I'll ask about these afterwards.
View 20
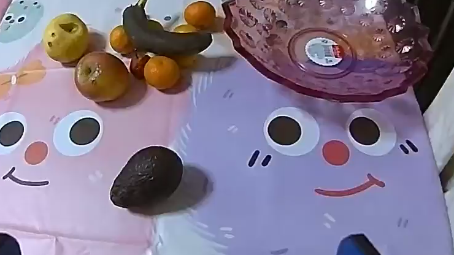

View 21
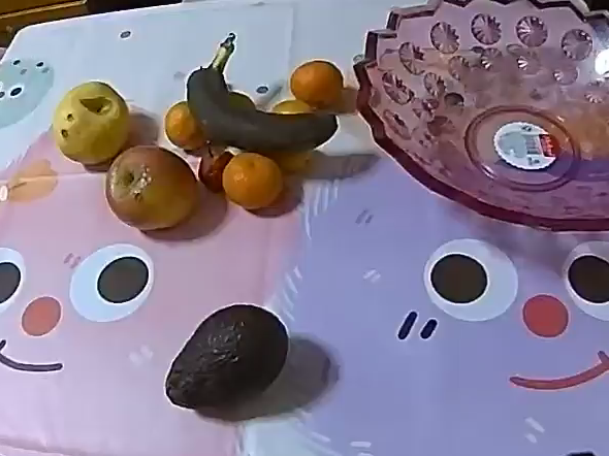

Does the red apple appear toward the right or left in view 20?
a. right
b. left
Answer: b
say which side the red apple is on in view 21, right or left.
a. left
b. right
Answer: a
